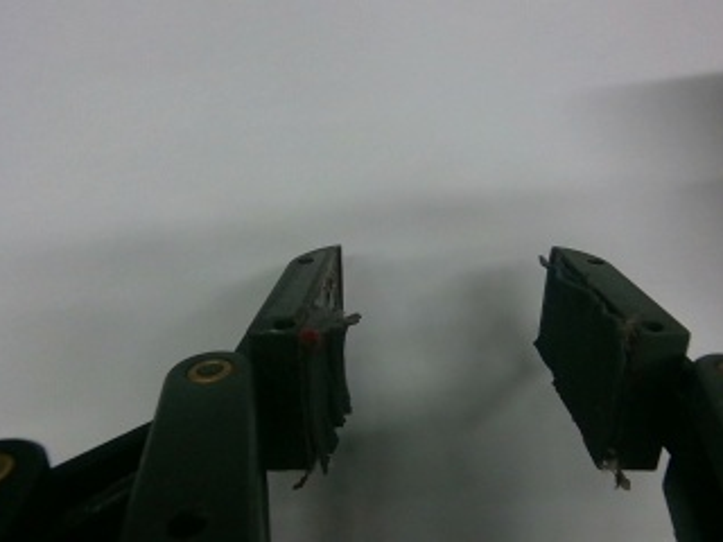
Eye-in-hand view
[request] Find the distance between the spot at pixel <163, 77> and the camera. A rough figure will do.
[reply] It's 7 in away.
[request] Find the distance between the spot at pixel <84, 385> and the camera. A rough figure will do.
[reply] It's 5 in away.
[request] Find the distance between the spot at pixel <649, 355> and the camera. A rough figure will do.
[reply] It's 3 in away.
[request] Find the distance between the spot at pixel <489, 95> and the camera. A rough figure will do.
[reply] It's 6 in away.
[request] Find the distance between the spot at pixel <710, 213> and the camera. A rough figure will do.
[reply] It's 6 in away.
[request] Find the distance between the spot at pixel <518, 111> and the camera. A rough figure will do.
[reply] It's 6 in away.
